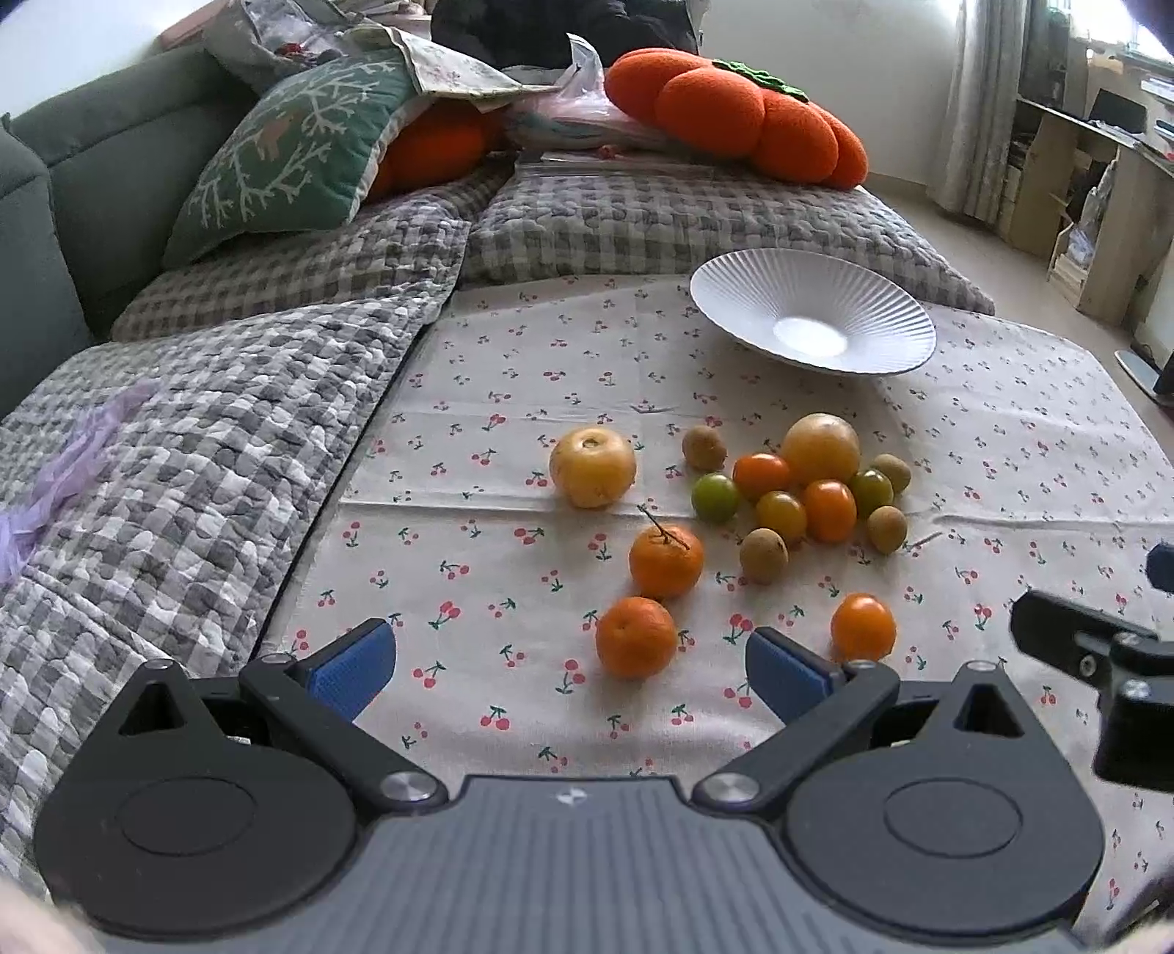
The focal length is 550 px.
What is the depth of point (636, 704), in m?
0.244
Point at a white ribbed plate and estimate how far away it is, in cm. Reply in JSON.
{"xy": [808, 310], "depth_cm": 44.9}
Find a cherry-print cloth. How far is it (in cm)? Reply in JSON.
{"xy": [544, 564], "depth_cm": 30.3}
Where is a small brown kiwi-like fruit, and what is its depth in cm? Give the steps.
Pixel: (764, 551)
Edge pixels: (754, 529), (772, 582)
Apparent span = √((772 − 754)² + (582 − 529)²) = 56 px
Actual span ≈ 2.9 cm
Distance from the camera = focal length × actual span / apparent span = 550 × 2.9 / 56 = 28.5 cm
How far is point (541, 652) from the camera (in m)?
0.266
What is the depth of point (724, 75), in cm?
48.5
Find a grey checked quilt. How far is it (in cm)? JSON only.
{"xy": [588, 223], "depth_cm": 50.0}
